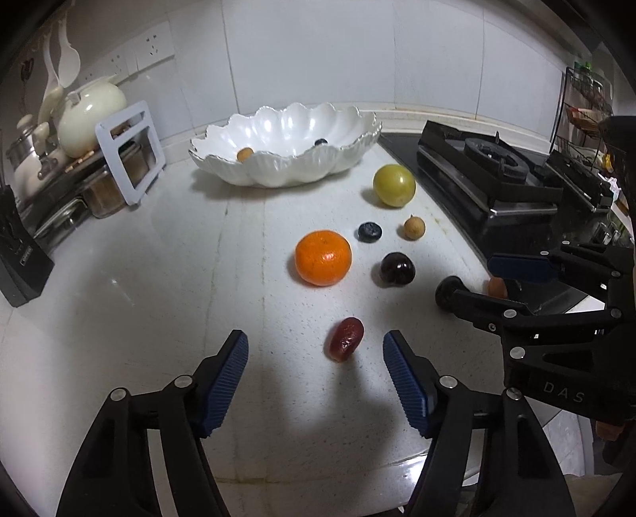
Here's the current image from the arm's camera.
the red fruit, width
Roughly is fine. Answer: around 19 mm
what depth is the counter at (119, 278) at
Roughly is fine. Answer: around 222 mm
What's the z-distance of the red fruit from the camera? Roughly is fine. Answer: around 151 mm
